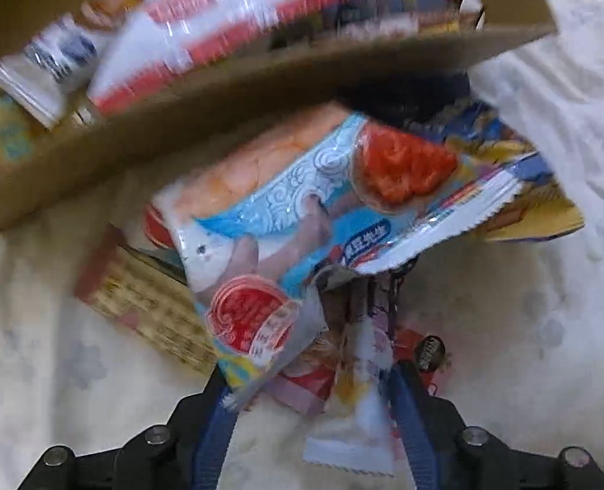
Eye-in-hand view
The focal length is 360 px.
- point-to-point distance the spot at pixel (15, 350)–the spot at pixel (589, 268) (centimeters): 29.5
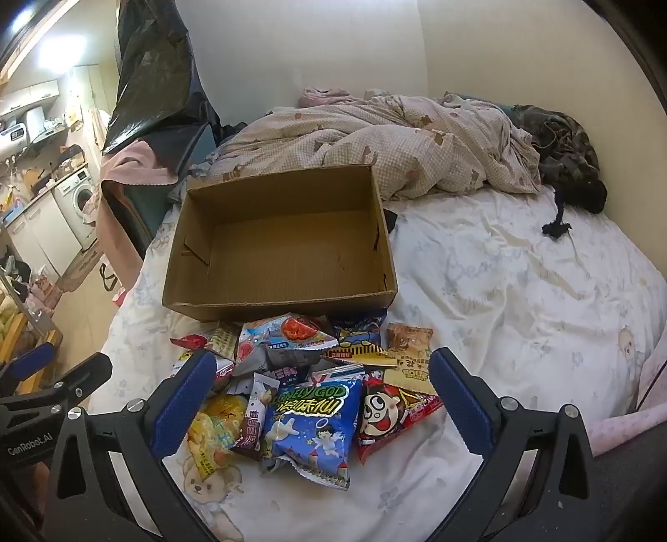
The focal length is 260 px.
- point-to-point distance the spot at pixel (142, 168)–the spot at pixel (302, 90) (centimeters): 130.6
